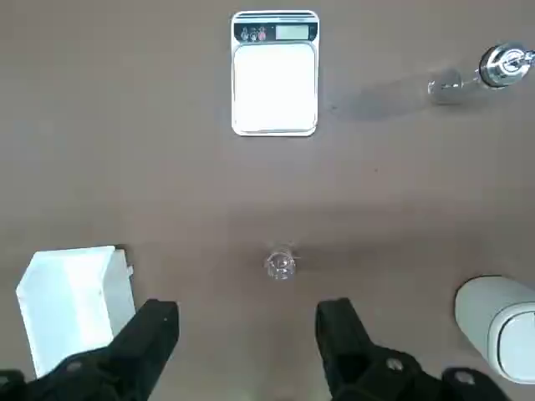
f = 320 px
The picture puts the cup at a depth of 63 cm.
The span of the cup from edge to edge is 6 cm.
